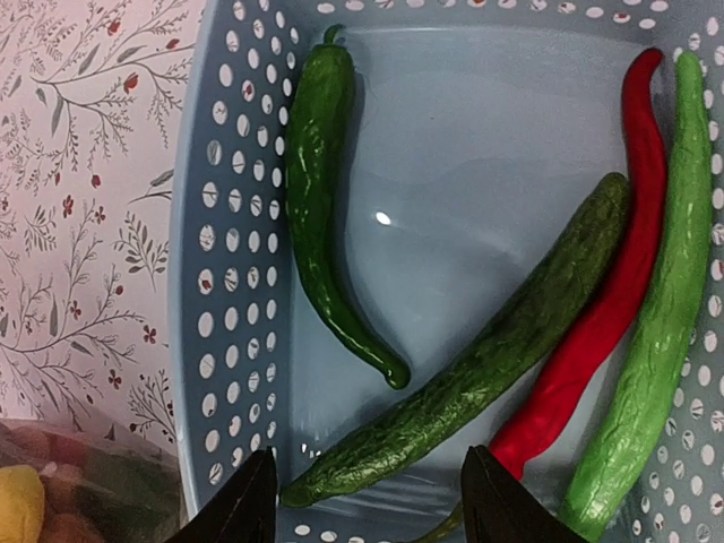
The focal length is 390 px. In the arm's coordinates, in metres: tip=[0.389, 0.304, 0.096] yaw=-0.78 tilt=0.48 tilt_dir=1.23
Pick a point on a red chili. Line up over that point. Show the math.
Red chili: at (602, 325)
Going straight down, the gripper lands at: (406, 380)
Error right in the picture ≈ 0.086 m
Error up in the picture ≈ 0.025 m
Picture right, in the arm's axes = (cos(yaw), sin(yaw)) = (cos(-0.78), sin(-0.78)) = (0.711, -0.703)
Picture up, in the arm's axes = (-sin(yaw), cos(yaw)) = (0.703, 0.711)
Move = error right × picture right + error up × picture up = 0.086 × (0.711, -0.703) + 0.025 × (0.703, 0.711) = (0.079, -0.043) m
Target = tip + move = (0.389, 0.304) + (0.079, -0.043) = (0.468, 0.261) m
Length of the move = √(0.079² + (-0.043)²) = 0.090 m
Lined up before moving (within 0.02 m)? 0.090 ≥ 0.02, so no
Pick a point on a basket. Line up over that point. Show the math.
Basket: at (489, 113)
Going straight down, the gripper lands at: (406, 380)
Error right in the picture ≈ 0.043 m
Error up in the picture ≈ 0.123 m
Picture right, in the arm's axes = (cos(yaw), sin(yaw)) = (cos(-0.78), sin(-0.78)) = (0.711, -0.703)
Picture up, in the arm's axes = (-sin(yaw), cos(yaw)) = (0.703, 0.711)
Move = error right × picture right + error up × picture up = 0.043 × (0.711, -0.703) + 0.123 × (0.703, 0.711) = (0.117, 0.057) m
Target = tip + move = (0.389, 0.304) + (0.117, 0.057) = (0.506, 0.361) m
Length of the move = √(0.117² + 0.057²) = 0.130 m
Lined up before moving (within 0.02 m)? 0.130 ≥ 0.02, so no
